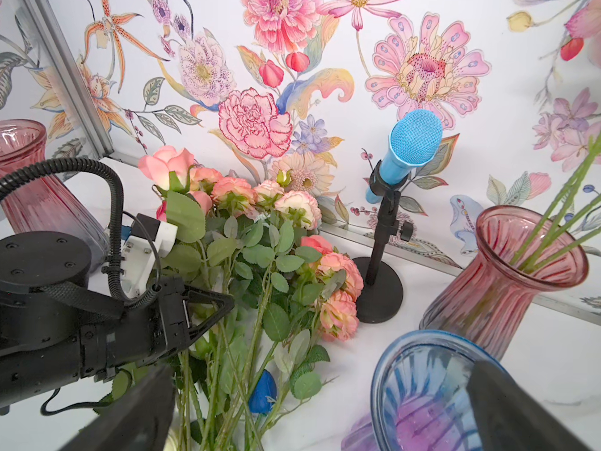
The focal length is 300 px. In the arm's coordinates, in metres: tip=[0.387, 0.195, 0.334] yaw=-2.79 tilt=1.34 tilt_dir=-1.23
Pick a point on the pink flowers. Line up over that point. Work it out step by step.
Pink flowers: pixel (253, 260)
Where the gripper would land: below the picture
Gap right in the picture ≈ -0.091 m
Gap up in the picture ≈ 0.259 m
Picture right, in the arm's axes = (cos(yaw), sin(yaw)) = (cos(-2.79), sin(-2.79)) = (-0.939, -0.344)
Picture up, in the arm's axes = (-sin(yaw), cos(yaw)) = (0.344, -0.939)
Move = gap right × picture right + gap up × picture up = -0.091 × (-0.939, -0.344) + 0.259 × (0.344, -0.939) = (0.175, -0.212) m
New position = tip + move = (0.387, 0.195) + (0.175, -0.212) = (0.562, -0.017) m
Distance to move = √(0.175² + (-0.212)²) = 0.275 m
Lined up before moving (within 0.02 m)? 0.275 ≥ 0.02, so no
